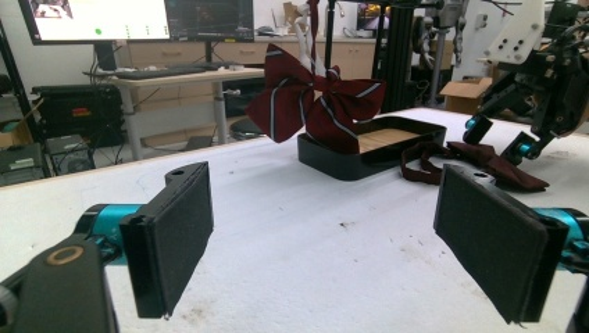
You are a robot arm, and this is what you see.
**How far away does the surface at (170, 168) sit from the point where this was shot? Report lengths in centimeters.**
35.7 cm

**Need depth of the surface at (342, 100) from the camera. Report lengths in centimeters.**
31.6 cm

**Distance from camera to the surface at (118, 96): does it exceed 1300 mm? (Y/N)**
Y

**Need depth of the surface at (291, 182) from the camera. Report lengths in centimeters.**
32.2 cm

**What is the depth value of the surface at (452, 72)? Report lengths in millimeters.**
3606 mm

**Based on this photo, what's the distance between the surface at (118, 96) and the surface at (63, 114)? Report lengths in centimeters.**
39.4 cm

